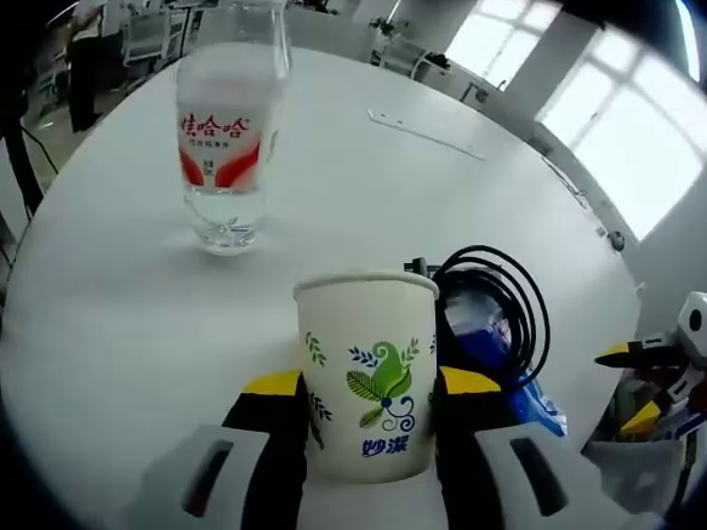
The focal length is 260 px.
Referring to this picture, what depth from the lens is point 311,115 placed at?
32.2 centimetres

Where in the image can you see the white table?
(123,335)

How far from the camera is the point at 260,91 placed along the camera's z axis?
0.083 meters

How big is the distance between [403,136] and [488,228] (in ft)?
0.691

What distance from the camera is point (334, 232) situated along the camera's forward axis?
211 millimetres

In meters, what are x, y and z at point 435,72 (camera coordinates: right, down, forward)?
(0.982, -2.421, 2.413)

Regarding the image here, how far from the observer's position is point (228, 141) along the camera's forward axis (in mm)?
93

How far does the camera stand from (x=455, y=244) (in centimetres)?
26.1

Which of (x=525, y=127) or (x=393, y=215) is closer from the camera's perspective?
(x=393, y=215)

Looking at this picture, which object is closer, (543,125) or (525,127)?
(525,127)

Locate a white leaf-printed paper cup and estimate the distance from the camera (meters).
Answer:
(368, 377), 0.082 meters

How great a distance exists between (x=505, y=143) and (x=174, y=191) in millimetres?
1010

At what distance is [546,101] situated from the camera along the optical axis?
5.614ft

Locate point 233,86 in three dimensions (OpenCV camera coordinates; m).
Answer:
(-0.049, -0.070, 0.075)

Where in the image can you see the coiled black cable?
[501,289]

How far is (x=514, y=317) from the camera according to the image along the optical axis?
177 mm

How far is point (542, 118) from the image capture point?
1.869 metres

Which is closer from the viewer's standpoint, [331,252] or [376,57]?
[331,252]

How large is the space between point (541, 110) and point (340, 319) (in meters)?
3.115

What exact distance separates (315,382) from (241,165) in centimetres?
10.1
